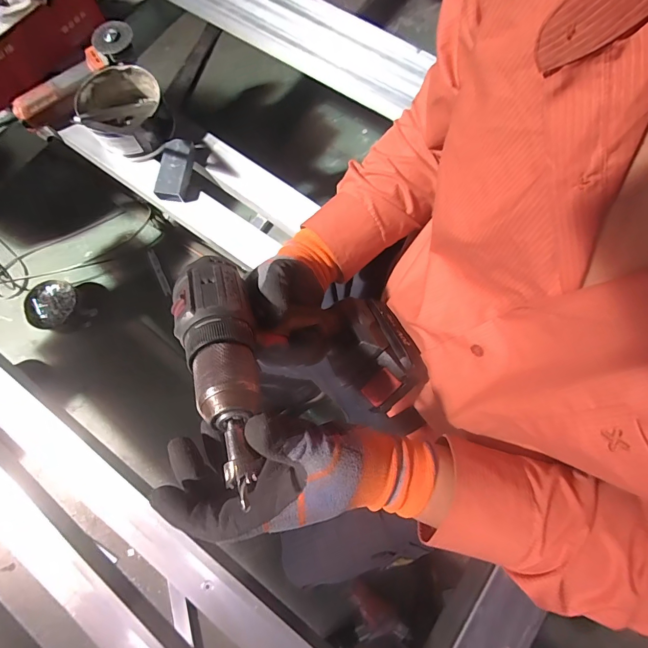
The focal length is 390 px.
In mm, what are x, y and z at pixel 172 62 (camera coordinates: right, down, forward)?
(-648, -1120, 1650)

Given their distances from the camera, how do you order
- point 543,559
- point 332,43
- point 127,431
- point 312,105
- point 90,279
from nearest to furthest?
point 543,559 < point 332,43 < point 127,431 < point 90,279 < point 312,105

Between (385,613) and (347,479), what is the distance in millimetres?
1076

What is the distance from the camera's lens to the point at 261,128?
1.647 meters

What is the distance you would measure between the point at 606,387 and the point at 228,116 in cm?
186.0

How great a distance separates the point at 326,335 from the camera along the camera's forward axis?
15.18 inches

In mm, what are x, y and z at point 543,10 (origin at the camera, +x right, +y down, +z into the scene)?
(117, -167, 205)

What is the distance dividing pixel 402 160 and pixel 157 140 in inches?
24.95

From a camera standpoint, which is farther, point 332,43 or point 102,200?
point 102,200

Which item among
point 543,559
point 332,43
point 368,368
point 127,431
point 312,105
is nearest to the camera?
point 543,559

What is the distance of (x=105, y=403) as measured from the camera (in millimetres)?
1256

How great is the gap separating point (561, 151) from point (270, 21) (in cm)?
101.7

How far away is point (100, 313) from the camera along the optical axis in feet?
4.365

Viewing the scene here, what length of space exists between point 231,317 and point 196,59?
1893mm

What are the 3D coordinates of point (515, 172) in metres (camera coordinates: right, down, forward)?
(0.117, -0.093, 0.237)

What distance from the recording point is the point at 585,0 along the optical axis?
146 millimetres

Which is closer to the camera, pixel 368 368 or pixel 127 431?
pixel 368 368

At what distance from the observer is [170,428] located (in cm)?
126.5

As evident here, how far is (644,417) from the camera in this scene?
0.653 feet

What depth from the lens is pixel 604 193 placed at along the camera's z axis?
0.188 metres

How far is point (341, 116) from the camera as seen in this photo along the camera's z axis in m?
1.564

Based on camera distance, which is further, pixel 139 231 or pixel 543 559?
pixel 139 231

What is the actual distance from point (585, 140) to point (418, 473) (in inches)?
8.60
